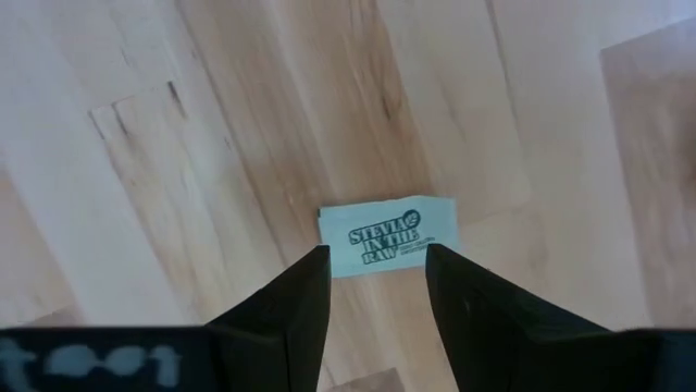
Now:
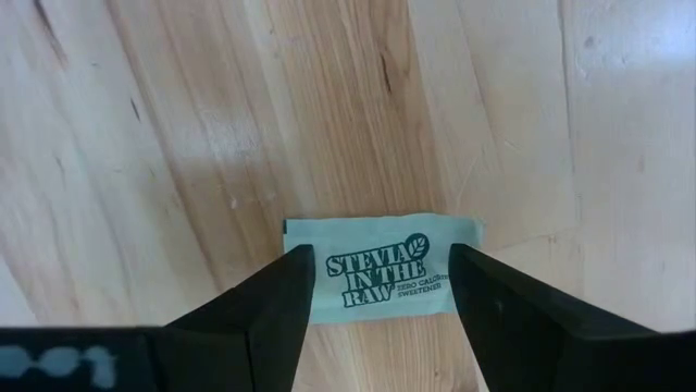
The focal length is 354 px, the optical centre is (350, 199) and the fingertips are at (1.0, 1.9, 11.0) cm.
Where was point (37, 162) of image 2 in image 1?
[171, 182]
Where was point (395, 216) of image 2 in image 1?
[394, 199]
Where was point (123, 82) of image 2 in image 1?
[220, 128]
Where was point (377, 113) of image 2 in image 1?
[383, 135]
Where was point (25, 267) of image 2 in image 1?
[164, 252]
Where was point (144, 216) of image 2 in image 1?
[234, 211]
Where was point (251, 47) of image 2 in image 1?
[297, 99]
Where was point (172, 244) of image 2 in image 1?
[252, 228]
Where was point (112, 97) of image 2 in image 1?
[214, 137]
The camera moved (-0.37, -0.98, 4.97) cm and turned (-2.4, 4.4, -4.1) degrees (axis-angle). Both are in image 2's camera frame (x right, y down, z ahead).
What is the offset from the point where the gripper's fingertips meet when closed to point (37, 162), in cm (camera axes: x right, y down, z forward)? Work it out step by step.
Same point in image 1: (171, 182)
Lens distortion: small
Without the rotation = (171, 182) rotated by (2.4, -4.4, 4.1) degrees = (137, 152)
Shift in x = 137 - 37 = 100 px
Pixels from centre = 137 - 350 = -213 px
Depth = (focal length × move right - pixels from centre × move ahead) / shift = (354 × (-0.37) - (-213) × 4.97) / 100 = (-130.98 - (-1058.61)) / 100 = 927.63 / 100 = 9.3 cm
Right of the camera ≈ -8.4 cm
Down from the camera ≈ -1.0 cm
Offset = (right, down, depth) - fingertips = (-8.4, -1.0, 9.3) - (1.0, 1.9, 11.0) = (-9.4, -2.9, -1.7) cm
Between the fingers? no
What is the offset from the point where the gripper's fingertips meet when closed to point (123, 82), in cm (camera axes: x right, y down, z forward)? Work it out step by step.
Same point in image 1: (220, 128)
Lens distortion: small
Without the rotation = (220, 128) rotated by (2.4, -4.4, 4.1) degrees = (193, 99)
Shift in x = 193 - 123 = 70 px
Pixels from centre = 193 - 350 = -157 px
Depth = (focal length × move right - pixels from centre × move ahead) / shift = (354 × (-0.37) - (-157) × 4.97) / 70 = (-130.98 - (-780.29)) / 70 = 649.31 / 70 = 9.3 cm
Right of the camera = (x - centre x) × depth / focal length = (123 - 350) × 9.3 / 354 = -6.0 cm
Down from the camera = (y - centre y) × depth / focal length = (82 - 199) × 9.3 / 354 = -3.1 cm
Offset = (right, down, depth) - fingertips = (-6.0, -3.1, 9.3) - (1.0, 1.9, 11.0) = (-7.0, -5.0, -1.7) cm
Between the fingers? no
